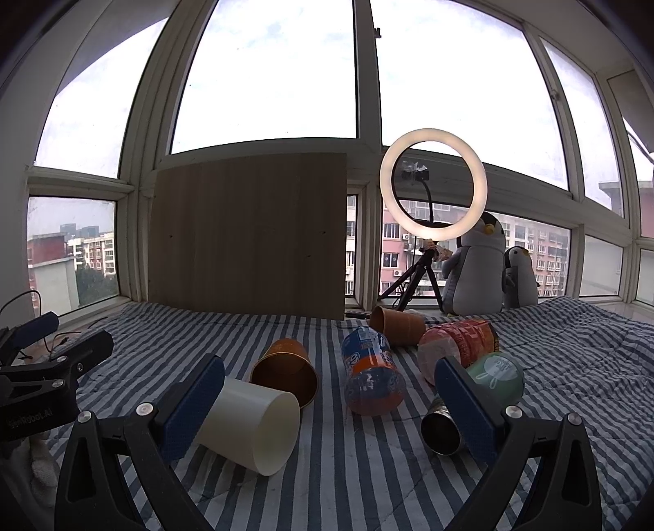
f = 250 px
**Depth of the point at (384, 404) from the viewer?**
236 millimetres.

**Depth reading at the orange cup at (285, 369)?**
271 millimetres.

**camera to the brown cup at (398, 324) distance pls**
388 millimetres.

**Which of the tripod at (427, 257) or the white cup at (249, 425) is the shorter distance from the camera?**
The white cup.

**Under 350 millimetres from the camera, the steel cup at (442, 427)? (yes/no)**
Yes.

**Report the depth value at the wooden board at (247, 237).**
564 millimetres.

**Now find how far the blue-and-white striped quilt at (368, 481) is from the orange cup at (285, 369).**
155 millimetres.

